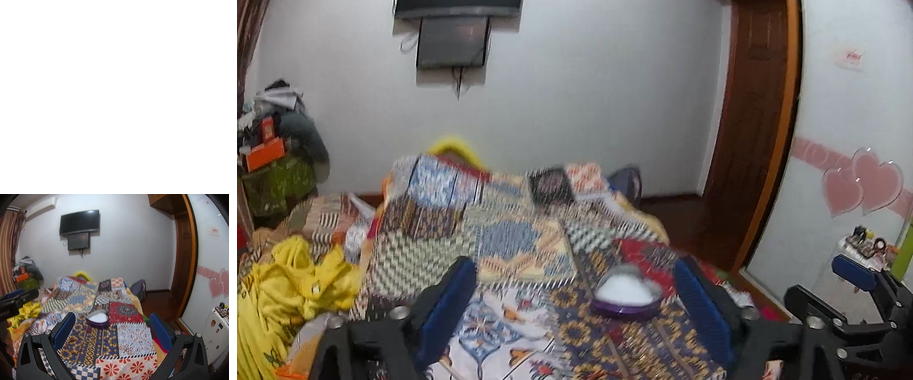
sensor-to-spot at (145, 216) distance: 1.2 m
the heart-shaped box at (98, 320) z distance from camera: 0.3 m
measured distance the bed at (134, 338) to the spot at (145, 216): 2.0 m
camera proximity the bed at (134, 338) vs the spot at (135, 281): the bed at (134, 338)
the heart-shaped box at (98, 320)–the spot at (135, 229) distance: 1.7 m
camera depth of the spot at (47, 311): 0.4 m
